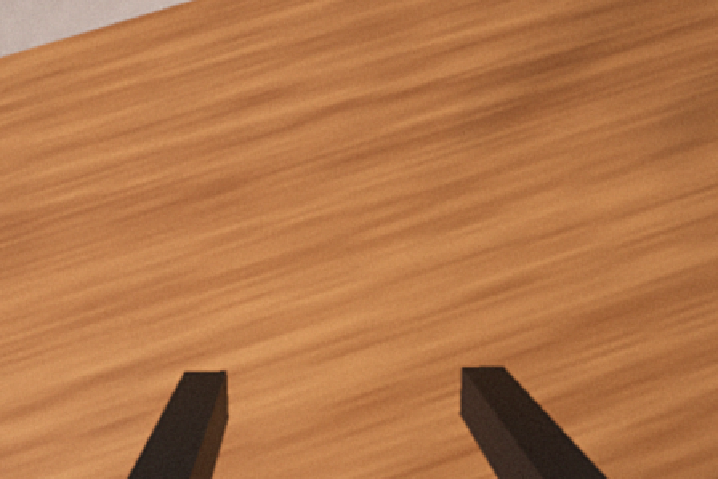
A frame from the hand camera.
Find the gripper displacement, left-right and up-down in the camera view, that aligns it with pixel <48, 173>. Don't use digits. left thirteen centimetres, then up five centimetres
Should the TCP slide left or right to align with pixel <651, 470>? right
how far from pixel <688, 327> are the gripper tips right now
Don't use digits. fifteen centimetres
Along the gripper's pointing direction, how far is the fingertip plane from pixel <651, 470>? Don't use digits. four centimetres
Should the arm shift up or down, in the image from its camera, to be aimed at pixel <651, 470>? down
